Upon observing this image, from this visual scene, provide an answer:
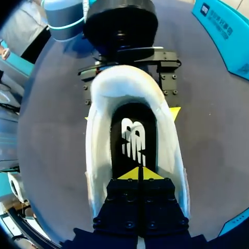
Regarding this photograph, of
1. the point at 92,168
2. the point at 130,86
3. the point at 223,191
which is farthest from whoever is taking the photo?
the point at 223,191

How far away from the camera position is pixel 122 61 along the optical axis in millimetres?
117

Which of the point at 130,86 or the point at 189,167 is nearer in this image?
the point at 130,86

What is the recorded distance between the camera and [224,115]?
0.146m

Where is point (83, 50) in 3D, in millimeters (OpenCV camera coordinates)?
(-117, -193, 226)

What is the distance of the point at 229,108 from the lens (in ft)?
0.475

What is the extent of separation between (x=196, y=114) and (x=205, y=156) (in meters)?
0.077

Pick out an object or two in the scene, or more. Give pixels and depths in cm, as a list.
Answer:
- black insole (133, 137): 13.2 cm

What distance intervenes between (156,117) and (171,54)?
8.4 centimetres

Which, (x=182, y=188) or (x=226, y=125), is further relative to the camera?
(x=226, y=125)

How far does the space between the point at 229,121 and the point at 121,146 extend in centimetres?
21.2

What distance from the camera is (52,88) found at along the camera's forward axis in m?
0.223

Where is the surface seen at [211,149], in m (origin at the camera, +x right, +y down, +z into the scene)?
(0.153, 0.044, 0.144)

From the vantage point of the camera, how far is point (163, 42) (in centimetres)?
19.1

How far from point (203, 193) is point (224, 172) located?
0.060m

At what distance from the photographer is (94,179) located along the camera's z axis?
3.62 inches

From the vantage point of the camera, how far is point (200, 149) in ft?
0.488

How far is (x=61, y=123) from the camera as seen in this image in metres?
0.201
